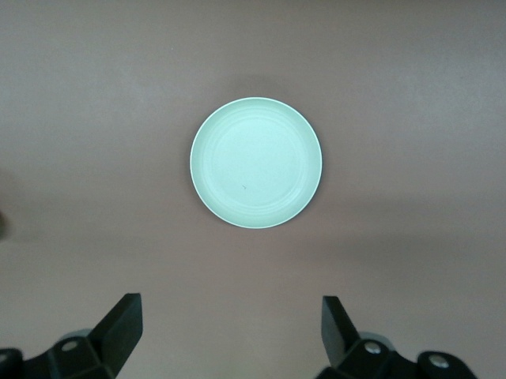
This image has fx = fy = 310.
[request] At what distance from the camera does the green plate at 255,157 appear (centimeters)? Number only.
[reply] 54.3
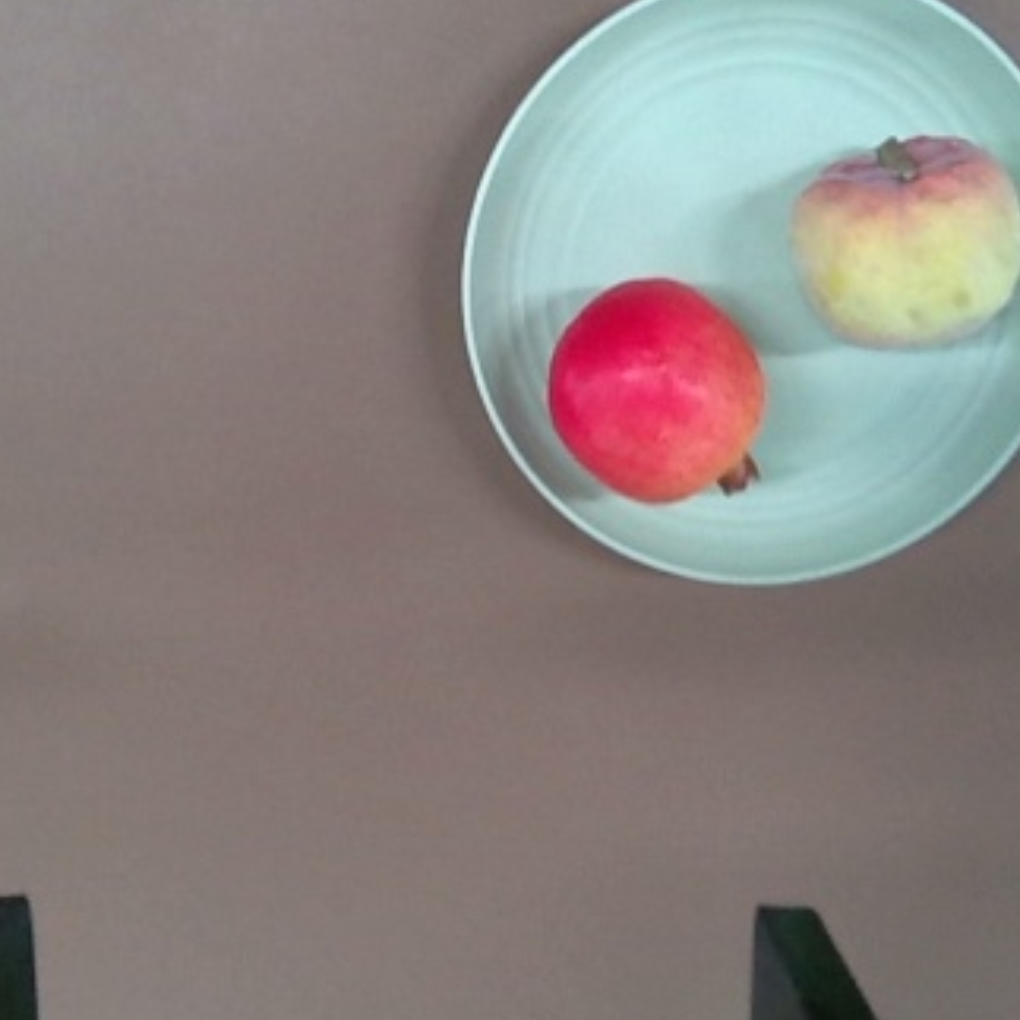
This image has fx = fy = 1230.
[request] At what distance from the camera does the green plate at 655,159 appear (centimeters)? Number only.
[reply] 46.0
